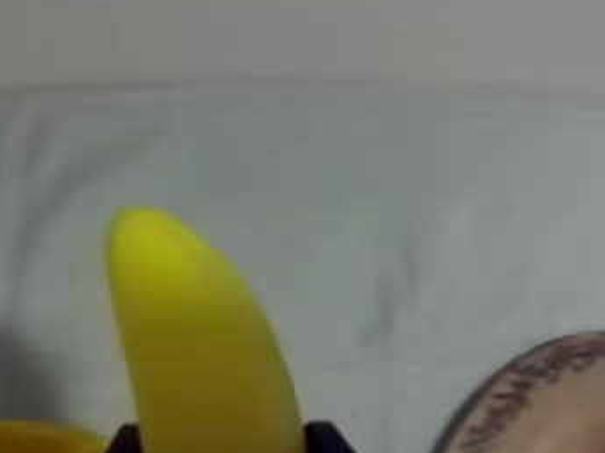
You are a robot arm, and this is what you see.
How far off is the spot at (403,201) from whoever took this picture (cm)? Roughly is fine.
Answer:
Around 51 centimeters.
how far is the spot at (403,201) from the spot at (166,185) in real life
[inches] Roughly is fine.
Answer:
Around 7 inches.
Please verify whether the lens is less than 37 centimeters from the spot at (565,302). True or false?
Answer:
False.
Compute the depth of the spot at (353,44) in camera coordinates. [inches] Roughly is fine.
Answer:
Around 20 inches.
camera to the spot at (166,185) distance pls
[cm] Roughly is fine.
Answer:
Around 49 centimeters.
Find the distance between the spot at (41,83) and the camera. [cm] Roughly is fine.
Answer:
Around 51 centimeters.
